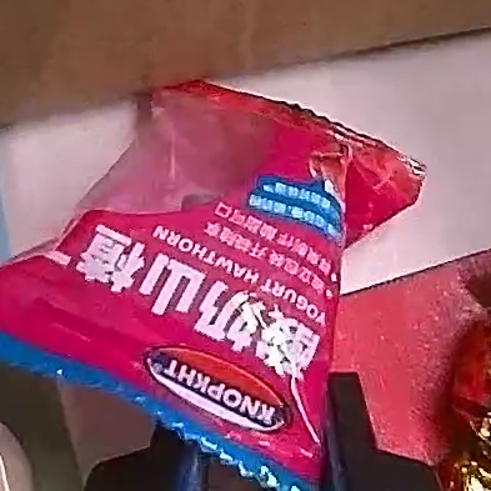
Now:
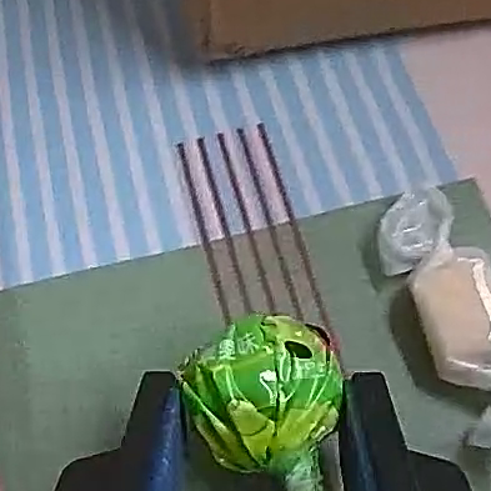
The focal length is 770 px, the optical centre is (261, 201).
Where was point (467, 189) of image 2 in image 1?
hidden
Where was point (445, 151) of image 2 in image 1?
hidden
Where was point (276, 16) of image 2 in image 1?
out of view
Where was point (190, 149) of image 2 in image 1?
out of view
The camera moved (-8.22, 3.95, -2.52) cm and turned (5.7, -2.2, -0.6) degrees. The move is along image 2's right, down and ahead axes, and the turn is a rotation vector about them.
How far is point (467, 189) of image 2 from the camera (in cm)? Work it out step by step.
Match in image 1: hidden, so can't triangulate
Depth ≈ 16.0 cm
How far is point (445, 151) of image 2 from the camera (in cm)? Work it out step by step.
Match in image 1: hidden, so can't triangulate
Depth ≈ 16.5 cm
